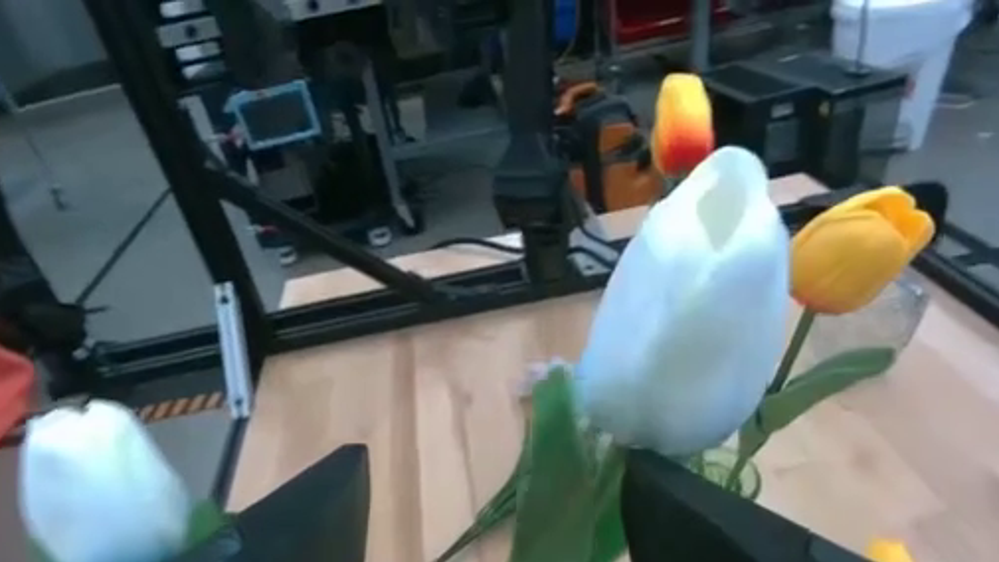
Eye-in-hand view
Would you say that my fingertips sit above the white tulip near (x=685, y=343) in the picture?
No.
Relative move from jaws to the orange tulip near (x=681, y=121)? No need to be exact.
Right by 0.10 meters, then up by 0.06 meters, then forward by 0.22 meters.
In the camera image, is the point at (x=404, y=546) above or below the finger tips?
Below.
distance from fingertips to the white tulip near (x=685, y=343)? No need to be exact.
0.04 meters.
